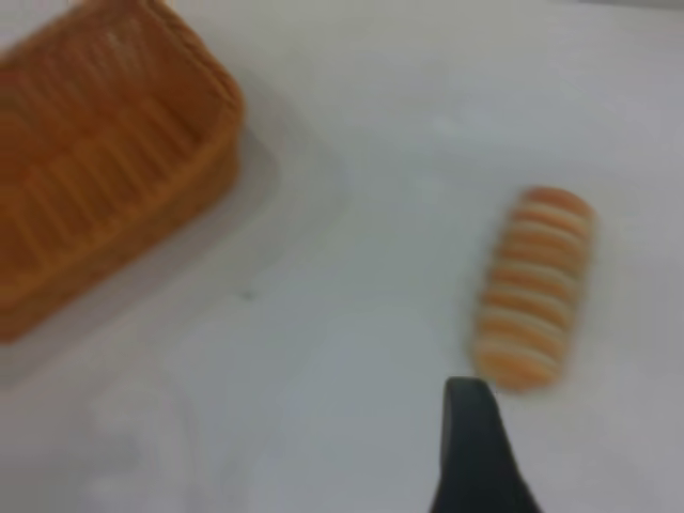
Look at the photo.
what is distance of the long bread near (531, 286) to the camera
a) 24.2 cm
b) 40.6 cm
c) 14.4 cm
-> b) 40.6 cm
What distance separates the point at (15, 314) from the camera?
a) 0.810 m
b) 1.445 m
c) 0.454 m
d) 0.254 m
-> c) 0.454 m
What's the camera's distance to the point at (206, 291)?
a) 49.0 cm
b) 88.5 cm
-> a) 49.0 cm
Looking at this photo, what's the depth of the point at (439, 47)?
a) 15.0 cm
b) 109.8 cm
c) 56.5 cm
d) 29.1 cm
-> c) 56.5 cm
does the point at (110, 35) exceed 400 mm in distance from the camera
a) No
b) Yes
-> b) Yes
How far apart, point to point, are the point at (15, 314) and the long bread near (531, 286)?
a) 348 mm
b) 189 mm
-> a) 348 mm
